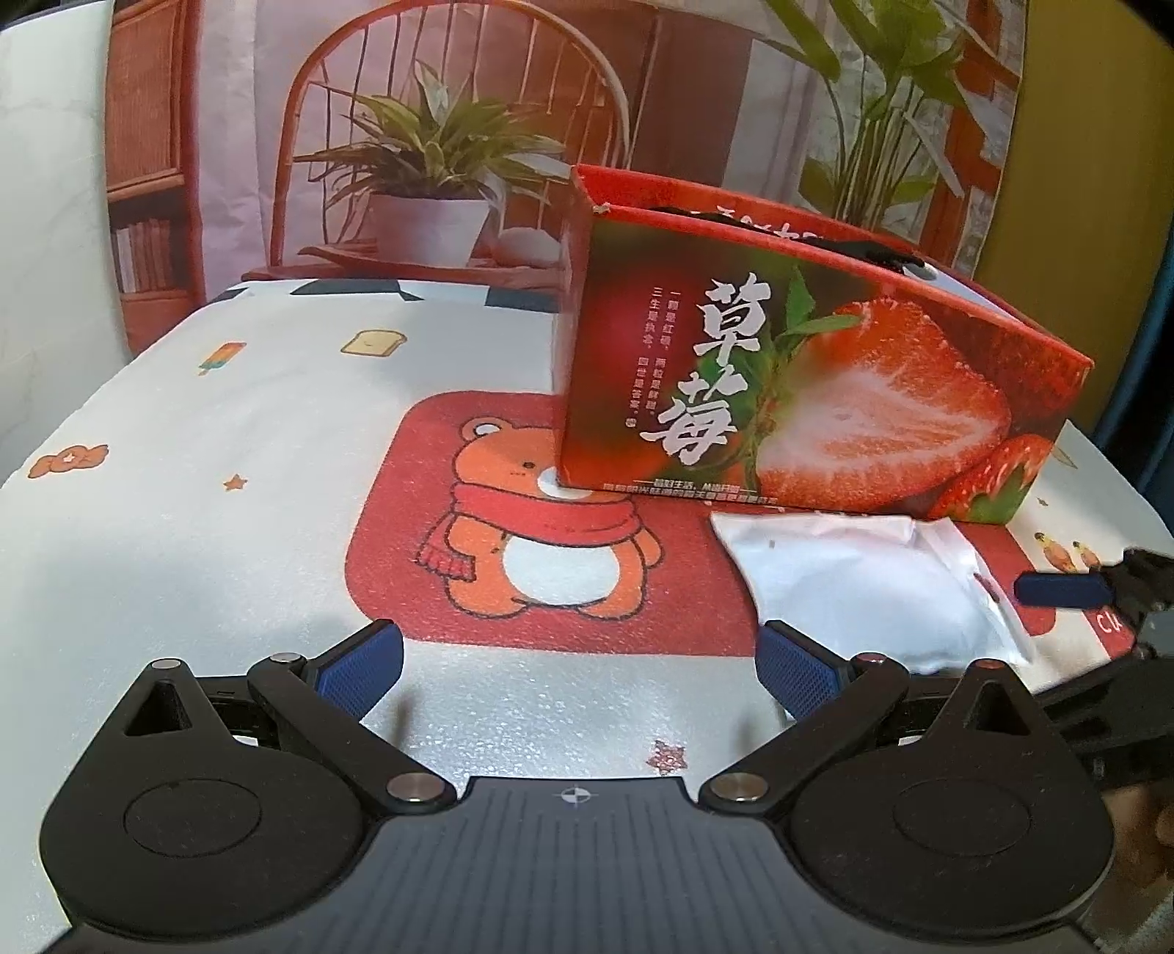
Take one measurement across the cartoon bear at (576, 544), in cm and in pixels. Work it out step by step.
Real span ≈ 8.6 cm
Edges: (453, 500), (646, 569)
Apparent span = √((646 - 453)² + (569 - 500)²) = 205 px
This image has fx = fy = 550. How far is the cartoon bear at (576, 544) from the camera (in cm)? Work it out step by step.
Distance from the camera = focal length × real span / apparent span = 550 × 8.6 / 205 = 23.1 cm
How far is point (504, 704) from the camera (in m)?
0.161
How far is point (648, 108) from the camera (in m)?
0.462
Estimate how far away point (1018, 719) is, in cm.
6.2
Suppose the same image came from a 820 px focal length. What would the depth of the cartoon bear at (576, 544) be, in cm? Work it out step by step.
Distance from the camera = focal length × real span / apparent span = 820 × 8.6 / 205 = 34.4 cm
